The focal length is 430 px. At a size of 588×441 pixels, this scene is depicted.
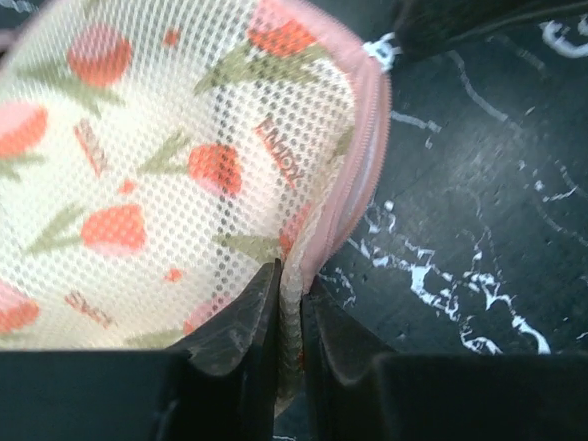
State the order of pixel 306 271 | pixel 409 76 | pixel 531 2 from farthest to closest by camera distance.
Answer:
pixel 409 76, pixel 306 271, pixel 531 2

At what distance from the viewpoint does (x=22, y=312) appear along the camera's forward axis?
0.513ft

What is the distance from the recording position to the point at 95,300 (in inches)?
6.13

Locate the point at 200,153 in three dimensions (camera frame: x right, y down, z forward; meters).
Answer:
(-0.032, -0.023, 0.149)

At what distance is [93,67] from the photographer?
6.20 inches

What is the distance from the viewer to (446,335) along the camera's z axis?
22.1 centimetres

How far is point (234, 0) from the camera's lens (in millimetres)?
136

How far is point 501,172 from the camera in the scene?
0.682ft

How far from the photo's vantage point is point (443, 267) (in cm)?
21.6

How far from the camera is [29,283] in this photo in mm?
154

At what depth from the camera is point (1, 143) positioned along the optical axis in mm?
164

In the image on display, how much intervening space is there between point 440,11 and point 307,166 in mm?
58

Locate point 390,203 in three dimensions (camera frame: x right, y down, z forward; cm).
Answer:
(4.7, -0.8, 21.2)

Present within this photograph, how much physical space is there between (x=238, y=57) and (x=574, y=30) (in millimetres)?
162

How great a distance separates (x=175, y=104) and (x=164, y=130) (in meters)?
0.010

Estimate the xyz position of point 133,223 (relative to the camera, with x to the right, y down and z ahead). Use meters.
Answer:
(-0.057, 0.001, 0.154)

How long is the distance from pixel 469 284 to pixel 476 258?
1.4 centimetres

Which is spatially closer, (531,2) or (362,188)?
(531,2)

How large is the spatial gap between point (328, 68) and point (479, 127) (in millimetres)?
107

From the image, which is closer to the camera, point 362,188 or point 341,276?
point 362,188

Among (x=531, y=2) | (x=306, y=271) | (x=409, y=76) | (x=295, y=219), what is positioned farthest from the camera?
(x=409, y=76)

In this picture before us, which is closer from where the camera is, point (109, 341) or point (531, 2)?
point (531, 2)
